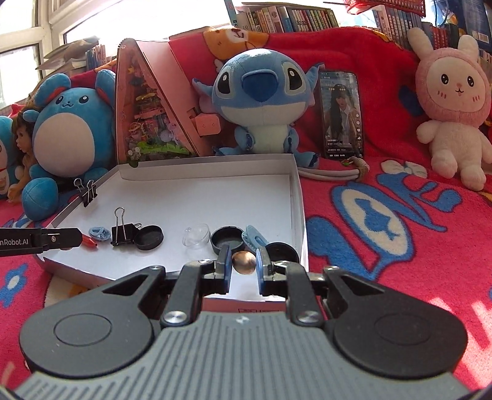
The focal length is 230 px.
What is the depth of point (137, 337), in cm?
4.5
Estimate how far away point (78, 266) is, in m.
0.202
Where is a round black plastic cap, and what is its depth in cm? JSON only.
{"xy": [231, 235], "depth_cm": 22.2}
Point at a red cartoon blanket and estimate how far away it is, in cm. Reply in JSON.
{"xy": [409, 230], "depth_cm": 20.3}
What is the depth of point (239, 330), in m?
0.051
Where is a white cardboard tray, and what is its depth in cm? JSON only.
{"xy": [240, 190], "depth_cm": 30.4}
